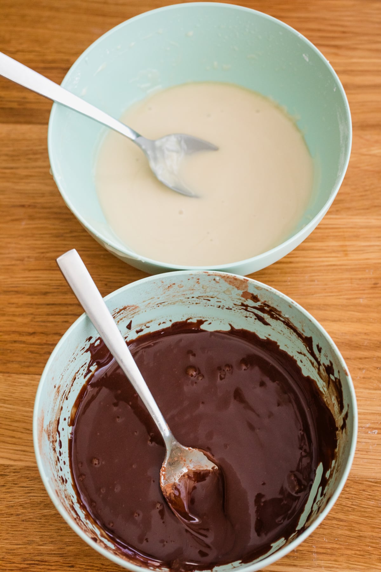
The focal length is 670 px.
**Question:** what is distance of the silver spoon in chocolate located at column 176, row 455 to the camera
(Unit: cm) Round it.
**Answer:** 34 cm

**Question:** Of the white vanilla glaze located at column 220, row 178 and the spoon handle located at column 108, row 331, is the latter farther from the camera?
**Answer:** no

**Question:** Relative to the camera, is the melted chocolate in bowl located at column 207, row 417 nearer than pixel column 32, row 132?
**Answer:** yes

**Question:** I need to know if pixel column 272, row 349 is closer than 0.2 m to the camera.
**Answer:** no

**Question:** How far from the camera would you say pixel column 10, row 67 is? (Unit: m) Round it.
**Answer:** 0.36 m

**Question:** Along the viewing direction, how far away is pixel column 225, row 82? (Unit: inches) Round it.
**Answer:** 17 in

